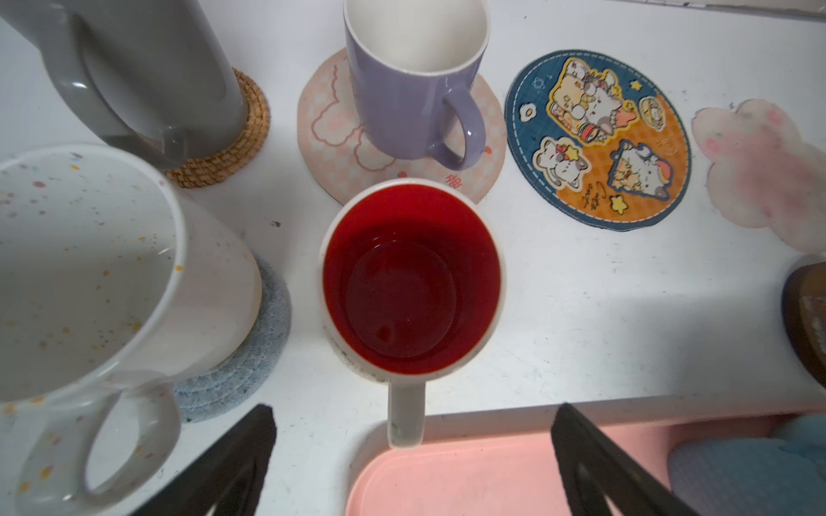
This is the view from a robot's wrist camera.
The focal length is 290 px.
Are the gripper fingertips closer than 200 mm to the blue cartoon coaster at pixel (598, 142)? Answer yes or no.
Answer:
No
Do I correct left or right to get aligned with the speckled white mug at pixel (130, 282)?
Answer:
left
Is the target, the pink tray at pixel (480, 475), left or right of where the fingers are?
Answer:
right
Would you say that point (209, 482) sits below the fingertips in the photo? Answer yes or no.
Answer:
Yes
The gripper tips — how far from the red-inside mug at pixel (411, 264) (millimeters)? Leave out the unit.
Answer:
117
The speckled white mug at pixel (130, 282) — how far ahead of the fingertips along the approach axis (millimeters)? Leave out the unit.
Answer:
86
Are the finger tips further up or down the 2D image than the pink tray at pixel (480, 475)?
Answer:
Up
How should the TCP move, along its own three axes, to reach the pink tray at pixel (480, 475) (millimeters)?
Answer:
right 43, down 112, forward 41
